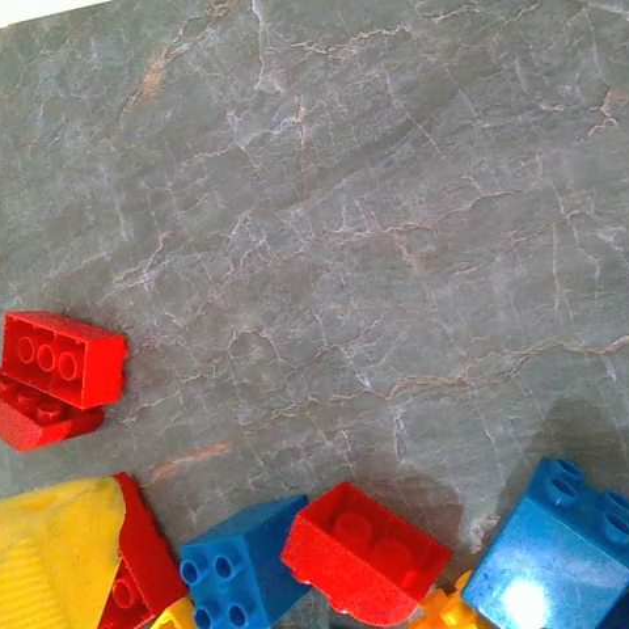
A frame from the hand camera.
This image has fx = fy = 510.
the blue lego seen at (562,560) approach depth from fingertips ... 0.021 m.
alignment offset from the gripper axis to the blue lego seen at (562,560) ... Right 0.047 m, then down 0.043 m.
